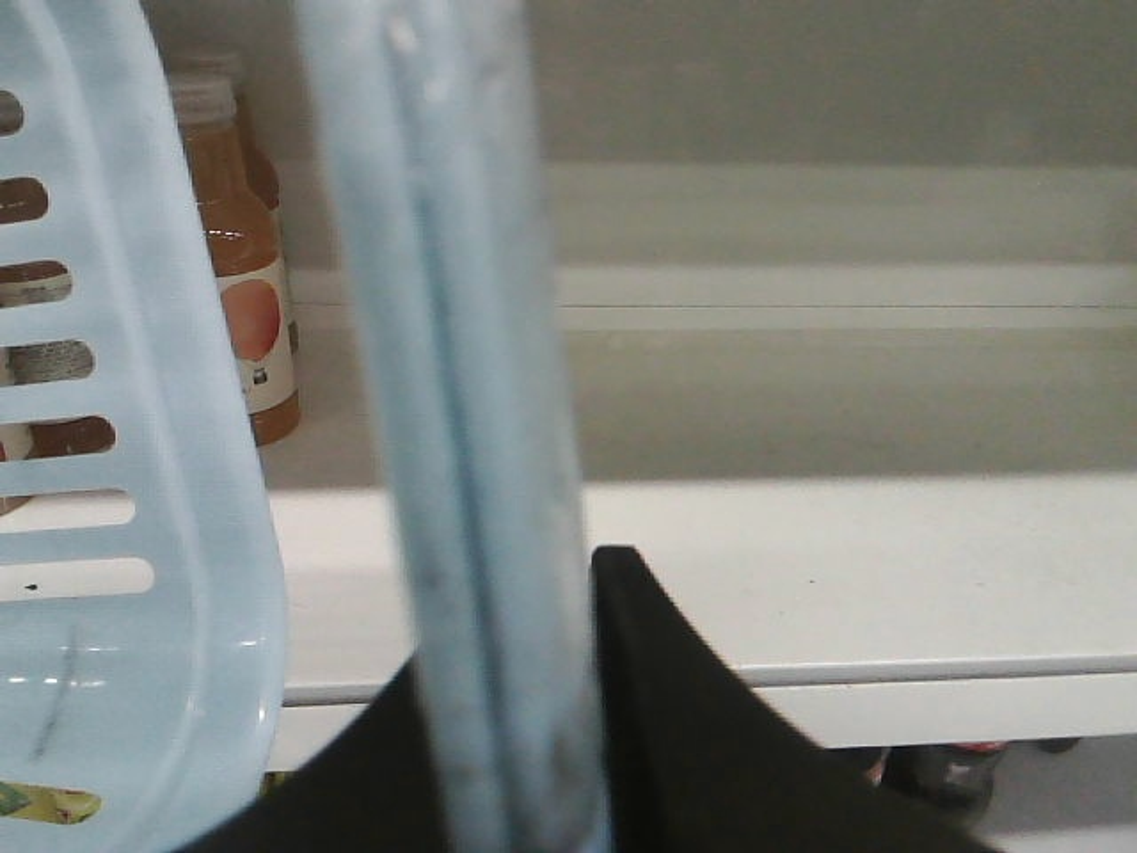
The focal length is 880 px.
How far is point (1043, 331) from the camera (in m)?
0.666
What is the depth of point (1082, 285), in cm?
66.7
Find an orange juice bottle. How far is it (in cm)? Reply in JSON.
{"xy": [242, 244], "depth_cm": 46.3}
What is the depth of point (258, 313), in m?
0.477
